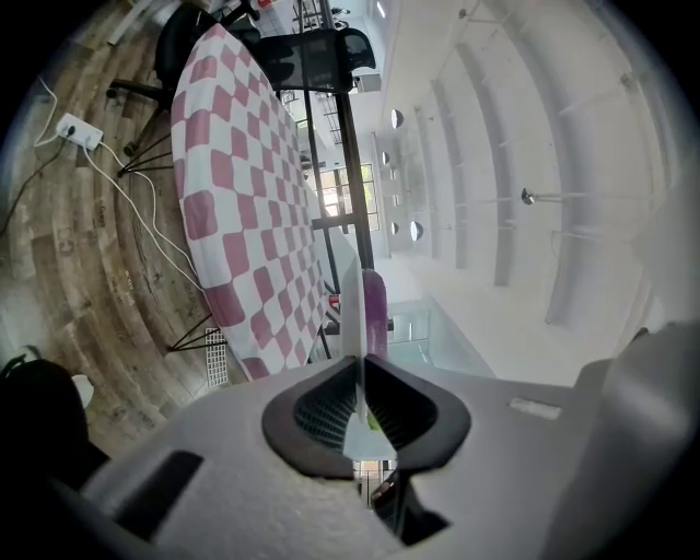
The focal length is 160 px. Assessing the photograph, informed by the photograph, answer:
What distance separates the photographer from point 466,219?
3.638 meters

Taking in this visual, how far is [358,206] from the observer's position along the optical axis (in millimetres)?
864

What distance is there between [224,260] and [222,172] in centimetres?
19.2

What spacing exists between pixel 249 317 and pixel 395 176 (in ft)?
22.221

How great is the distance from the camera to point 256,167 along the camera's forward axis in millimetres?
372

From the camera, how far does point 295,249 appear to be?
0.618 meters

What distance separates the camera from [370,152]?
5.332 meters

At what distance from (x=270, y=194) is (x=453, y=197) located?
16.286ft

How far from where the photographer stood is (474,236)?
353.4 cm

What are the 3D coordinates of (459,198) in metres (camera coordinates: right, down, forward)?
(2.782, -2.099, 3.672)

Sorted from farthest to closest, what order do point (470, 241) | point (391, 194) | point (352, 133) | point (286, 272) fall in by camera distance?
point (391, 194) > point (470, 241) > point (352, 133) > point (286, 272)

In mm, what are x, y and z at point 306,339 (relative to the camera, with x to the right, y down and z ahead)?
(-183, 239, 602)

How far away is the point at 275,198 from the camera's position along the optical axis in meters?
0.481

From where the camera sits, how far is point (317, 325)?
0.750 metres

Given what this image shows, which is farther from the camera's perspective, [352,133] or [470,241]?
[470,241]

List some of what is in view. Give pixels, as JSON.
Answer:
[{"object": "eggplant", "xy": [374, 311]}, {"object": "plate", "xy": [353, 317]}]

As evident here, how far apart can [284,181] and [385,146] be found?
21.722ft

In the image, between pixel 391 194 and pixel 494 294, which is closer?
pixel 494 294
